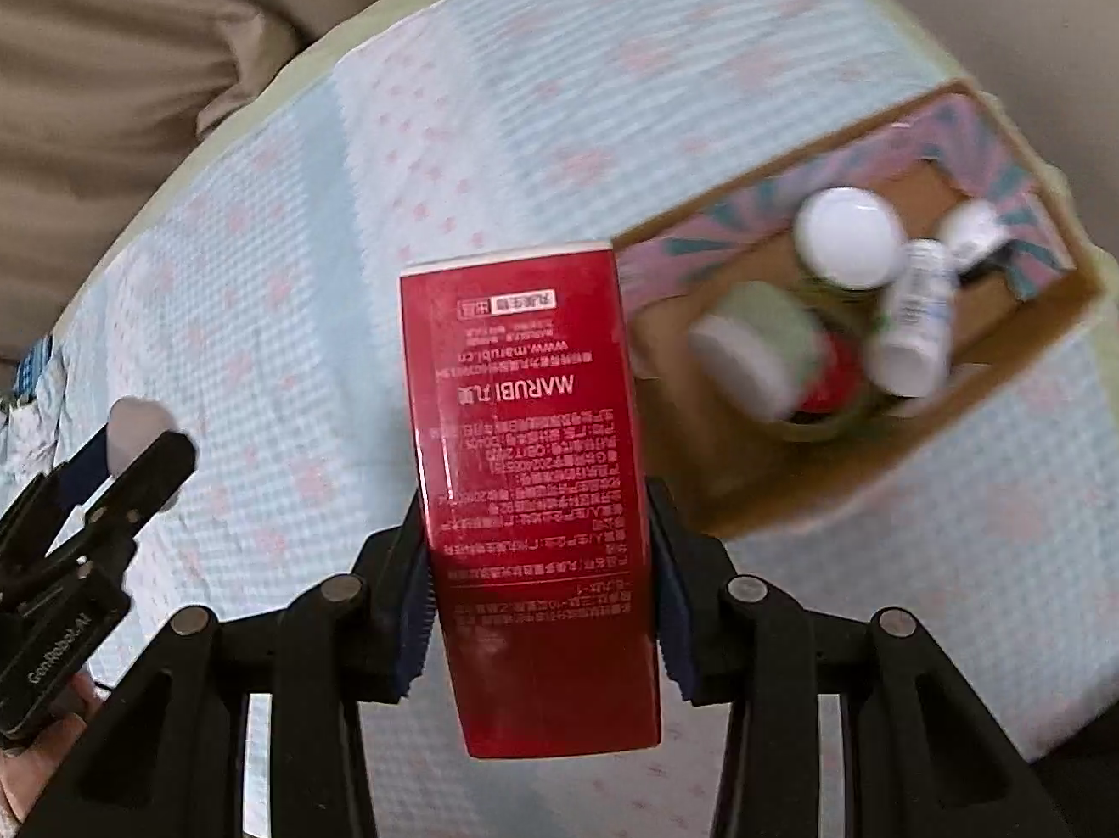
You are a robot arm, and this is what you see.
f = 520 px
required jaw opening for the red carton at x=517, y=357	40 mm
farther of the white lid at x=846, y=231 and the cardboard box at x=733, y=476	The cardboard box
